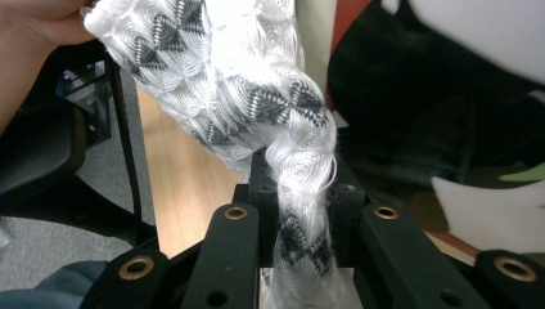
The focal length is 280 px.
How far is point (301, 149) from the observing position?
0.082 metres

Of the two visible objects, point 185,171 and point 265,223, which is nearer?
point 265,223

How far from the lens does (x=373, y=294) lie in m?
0.067

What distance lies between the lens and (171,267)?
0.062 m

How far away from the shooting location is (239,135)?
0.323 ft

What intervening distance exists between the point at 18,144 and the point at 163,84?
0.234 m

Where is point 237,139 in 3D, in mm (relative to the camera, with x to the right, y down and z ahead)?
(-13, -5, 103)

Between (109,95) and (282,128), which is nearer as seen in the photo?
(282,128)

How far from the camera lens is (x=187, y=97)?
10.9 centimetres

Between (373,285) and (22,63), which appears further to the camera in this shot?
(22,63)

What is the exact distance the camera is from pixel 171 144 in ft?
1.125

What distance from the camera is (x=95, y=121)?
1.222 meters

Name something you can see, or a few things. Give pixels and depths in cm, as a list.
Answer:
- bunched cloth [246,84]: 8.3 cm

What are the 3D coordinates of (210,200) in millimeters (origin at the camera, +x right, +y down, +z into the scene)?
(-67, 50, 304)

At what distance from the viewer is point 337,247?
80 millimetres

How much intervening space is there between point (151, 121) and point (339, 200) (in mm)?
342

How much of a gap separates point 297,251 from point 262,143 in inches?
1.46

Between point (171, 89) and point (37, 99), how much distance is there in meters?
1.321
